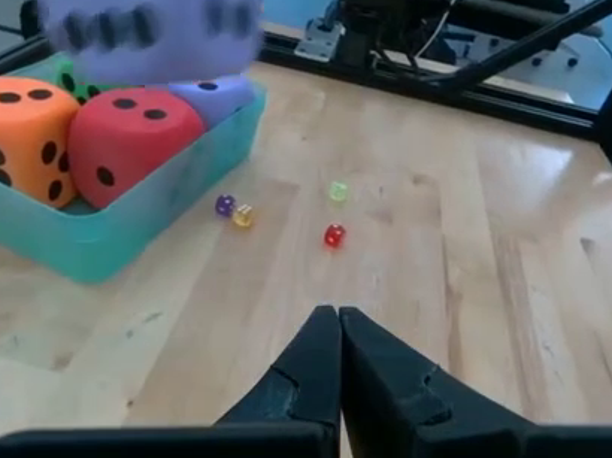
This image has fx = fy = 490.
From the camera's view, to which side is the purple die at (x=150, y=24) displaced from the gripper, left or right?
left
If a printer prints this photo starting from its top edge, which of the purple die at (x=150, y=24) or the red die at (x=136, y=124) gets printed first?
the purple die
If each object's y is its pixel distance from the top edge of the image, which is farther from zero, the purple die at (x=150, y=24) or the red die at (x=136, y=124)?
the red die
